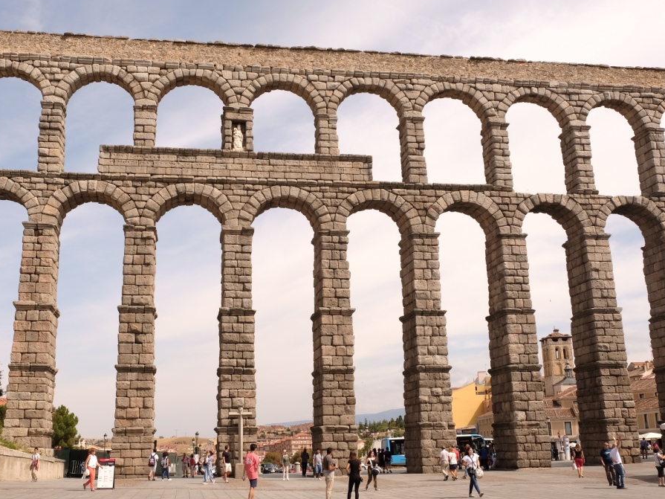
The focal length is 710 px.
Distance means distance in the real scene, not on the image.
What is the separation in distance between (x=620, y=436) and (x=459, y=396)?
53.0 meters

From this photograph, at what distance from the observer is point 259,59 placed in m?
29.2

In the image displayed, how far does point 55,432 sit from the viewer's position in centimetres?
7533

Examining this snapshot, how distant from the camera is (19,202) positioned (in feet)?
84.9

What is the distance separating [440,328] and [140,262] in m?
11.3

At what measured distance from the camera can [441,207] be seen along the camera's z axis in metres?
28.3

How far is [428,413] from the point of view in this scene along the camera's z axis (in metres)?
25.7

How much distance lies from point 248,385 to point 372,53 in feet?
48.5

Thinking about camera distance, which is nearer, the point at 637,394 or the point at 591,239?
the point at 591,239

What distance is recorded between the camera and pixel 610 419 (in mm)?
27279

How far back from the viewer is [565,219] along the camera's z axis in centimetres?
3015

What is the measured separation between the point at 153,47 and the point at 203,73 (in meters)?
2.32

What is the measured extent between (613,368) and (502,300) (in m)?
4.92

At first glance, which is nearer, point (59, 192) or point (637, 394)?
point (59, 192)

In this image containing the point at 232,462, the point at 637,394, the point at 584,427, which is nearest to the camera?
the point at 232,462

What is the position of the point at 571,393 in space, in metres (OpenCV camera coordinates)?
(25.38, 15.35, 77.23)

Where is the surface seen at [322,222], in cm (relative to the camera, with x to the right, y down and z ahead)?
(-38, -102, 2724)

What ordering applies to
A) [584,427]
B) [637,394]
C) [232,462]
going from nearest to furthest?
[232,462], [584,427], [637,394]

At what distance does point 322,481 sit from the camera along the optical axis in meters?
23.3

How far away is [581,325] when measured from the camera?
2897 cm

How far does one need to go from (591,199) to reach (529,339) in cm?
678

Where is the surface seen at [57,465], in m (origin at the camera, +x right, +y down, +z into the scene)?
(-9.98, 7.85, 25.22)

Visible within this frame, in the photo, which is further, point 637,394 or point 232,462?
point 637,394
